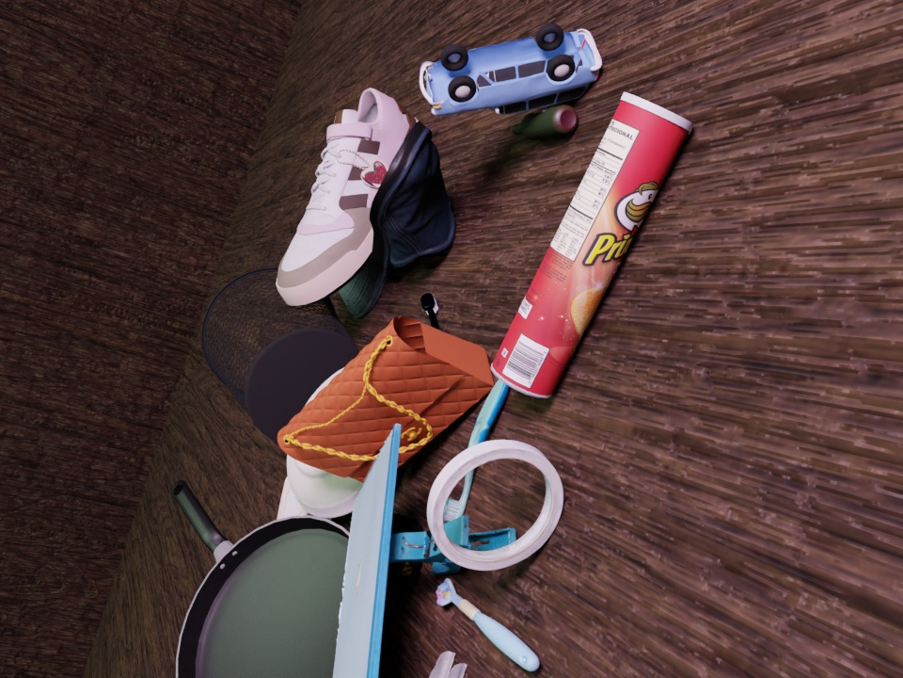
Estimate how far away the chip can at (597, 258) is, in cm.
61.0
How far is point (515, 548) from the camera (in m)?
0.57
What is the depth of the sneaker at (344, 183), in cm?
102.8
